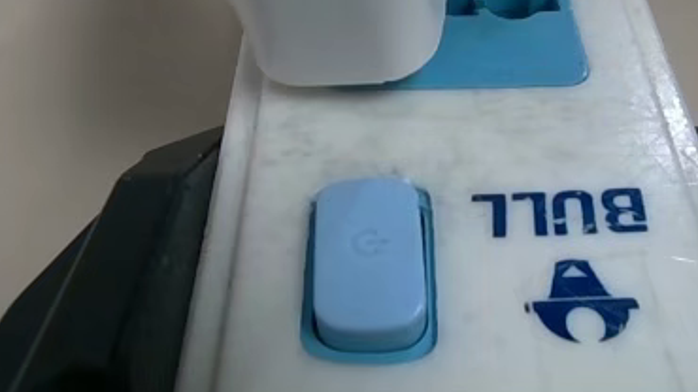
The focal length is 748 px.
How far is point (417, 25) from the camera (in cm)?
8.5
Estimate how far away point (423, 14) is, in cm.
8.5
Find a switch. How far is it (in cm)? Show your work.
Location: (367, 268)
Edge pixels: (363, 179), (372, 352)
Span in pixels = √((372 − 363)² + (352 − 179)²) = 173 px
True span ≈ 1.8 cm
Distance = focal length × true span ÷ span in pixels = 748 × 1.8 ÷ 173 = 7.8 cm
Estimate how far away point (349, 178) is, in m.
0.08
